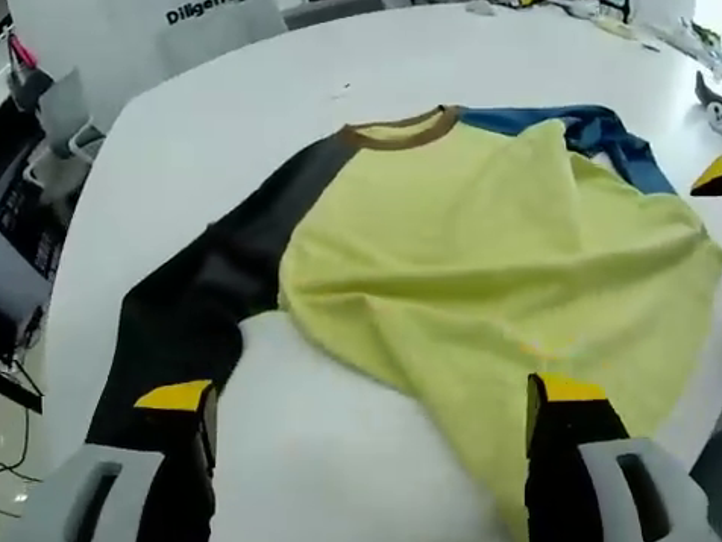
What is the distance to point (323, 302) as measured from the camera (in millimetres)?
210

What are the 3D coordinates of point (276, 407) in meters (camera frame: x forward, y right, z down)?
(0.179, -0.050, 0.084)

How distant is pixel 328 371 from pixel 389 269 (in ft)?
0.255

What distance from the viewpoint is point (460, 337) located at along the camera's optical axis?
0.608 feet

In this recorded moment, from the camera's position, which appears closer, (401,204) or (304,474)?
(304,474)

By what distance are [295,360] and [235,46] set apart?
3.609 ft

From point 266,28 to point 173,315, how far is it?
108.9 cm

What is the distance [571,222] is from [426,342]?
5.99 inches

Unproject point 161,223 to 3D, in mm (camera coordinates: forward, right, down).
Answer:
(294, -213, -46)

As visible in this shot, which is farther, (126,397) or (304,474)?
(126,397)

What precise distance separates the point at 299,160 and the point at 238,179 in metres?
0.074

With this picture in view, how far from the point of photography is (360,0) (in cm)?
151.5

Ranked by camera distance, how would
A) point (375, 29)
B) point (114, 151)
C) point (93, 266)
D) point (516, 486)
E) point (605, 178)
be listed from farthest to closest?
point (375, 29) → point (114, 151) → point (93, 266) → point (605, 178) → point (516, 486)

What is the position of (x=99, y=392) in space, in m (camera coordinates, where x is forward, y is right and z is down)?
(0.187, -0.214, 0.108)

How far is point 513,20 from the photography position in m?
0.676

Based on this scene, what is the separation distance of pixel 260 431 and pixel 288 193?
195mm

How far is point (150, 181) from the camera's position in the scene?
1.153ft

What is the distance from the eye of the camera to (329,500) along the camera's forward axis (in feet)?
0.470

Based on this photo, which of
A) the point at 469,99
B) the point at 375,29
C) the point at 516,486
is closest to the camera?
the point at 516,486

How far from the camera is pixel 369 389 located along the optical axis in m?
0.180

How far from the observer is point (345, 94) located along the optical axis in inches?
15.90

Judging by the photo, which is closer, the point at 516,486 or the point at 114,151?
the point at 516,486

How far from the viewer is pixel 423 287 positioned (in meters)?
0.199
